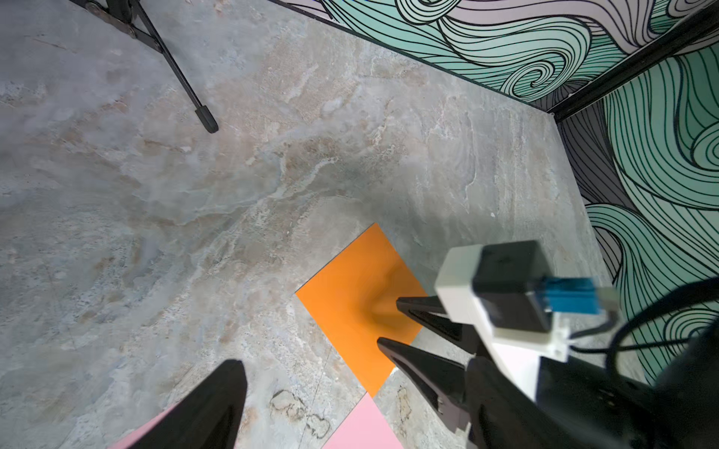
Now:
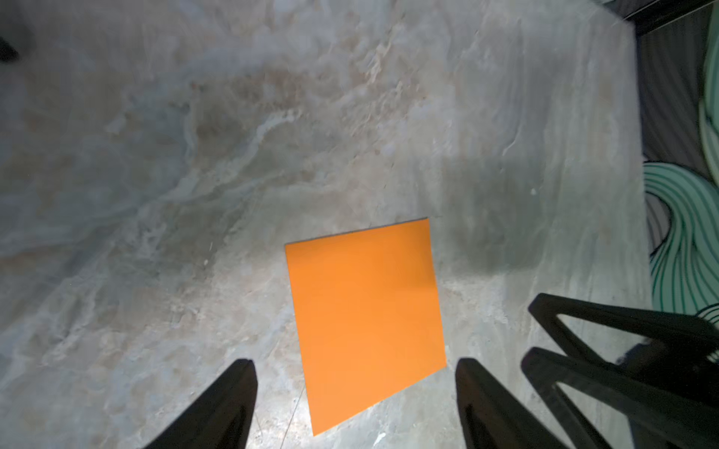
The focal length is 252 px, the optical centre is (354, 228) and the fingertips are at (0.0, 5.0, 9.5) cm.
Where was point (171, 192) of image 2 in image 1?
[273, 194]
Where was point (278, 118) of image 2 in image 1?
[326, 161]
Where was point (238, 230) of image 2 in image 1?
[305, 217]
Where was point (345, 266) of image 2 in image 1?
[365, 246]
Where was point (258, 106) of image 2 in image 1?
[316, 155]
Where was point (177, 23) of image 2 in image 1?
[279, 117]
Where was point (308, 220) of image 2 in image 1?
[342, 216]
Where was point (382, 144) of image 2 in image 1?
[384, 178]
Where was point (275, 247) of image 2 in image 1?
[324, 229]
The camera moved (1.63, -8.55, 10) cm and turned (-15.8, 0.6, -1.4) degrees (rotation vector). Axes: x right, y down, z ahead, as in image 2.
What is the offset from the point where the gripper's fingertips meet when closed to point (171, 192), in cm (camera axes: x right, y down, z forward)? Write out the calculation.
Same point in image 1: (273, 194)
Lens distortion: small
Without the rotation = (273, 194) rotated by (15.8, -0.6, 1.4) degrees = (265, 116)
Shift in x = 265 - 171 = 94 px
Pixels from centre = 265 - 354 = -89 px
Depth = (focal length · move right - pixels from centre · move ahead) / shift = (252 · 1.63 - (-89) · 10) / 94 = (410.76 - (-890)) / 94 = 1300.76 / 94 = 13.8 cm
Right of the camera = (x - centre x) · depth / focal length = (171 - 354) · 13.8 / 252 = -10.0 cm
Down from the camera = (y - centre y) · depth / focal length = (192 - 228) · 13.8 / 252 = -2.0 cm
From the fingertips = (right, down, depth) - fingertips = (-10.0, -2.0, 13.8) - (0.0, 5.0, 9.5) = (-10.0, -7.0, 4.3) cm
Between the fingers? no
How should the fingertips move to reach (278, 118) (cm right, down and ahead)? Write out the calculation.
Same point in image 1: (326, 161)
Lens distortion: small
Without the rotation = (326, 161) rotated by (15.8, -0.6, 1.4) degrees = (322, 77)
Shift in x = 322 - 278 = 44 px
Pixels from centre = 322 - 354 = -32 px
Depth = (focal length · move right - pixels from centre · move ahead) / shift = (252 · 1.63 - (-32) · 10) / 44 = (410.76 - (-320)) / 44 = 730.76 / 44 = 16.6 cm
Right of the camera ≈ -5.0 cm
Down from the camera ≈ -6.8 cm
From the fingertips = (right, down, depth) - fingertips = (-5.0, -6.8, 16.6) - (0.0, 5.0, 9.5) = (-5.0, -11.8, 7.1) cm
Between the fingers? no
